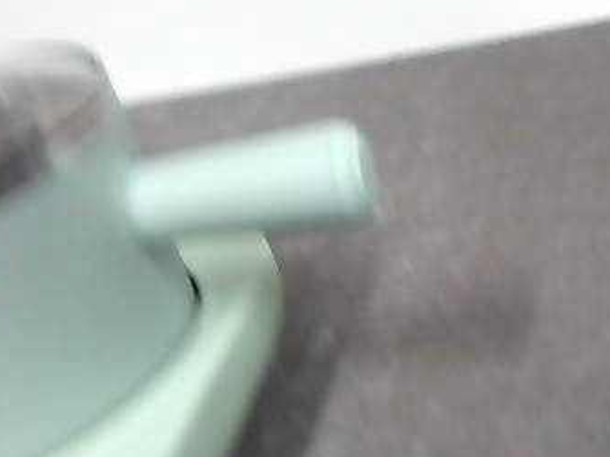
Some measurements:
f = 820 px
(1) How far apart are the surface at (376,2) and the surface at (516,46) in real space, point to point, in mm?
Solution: That's roughly 122 millimetres.
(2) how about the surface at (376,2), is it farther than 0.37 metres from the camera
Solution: yes
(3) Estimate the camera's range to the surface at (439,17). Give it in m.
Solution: It's about 0.690 metres away.
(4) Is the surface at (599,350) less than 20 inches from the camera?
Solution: yes
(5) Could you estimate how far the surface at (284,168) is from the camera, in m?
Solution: 0.262 metres, roughly.
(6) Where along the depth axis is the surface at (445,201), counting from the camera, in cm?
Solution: Its depth is about 46.7 centimetres.
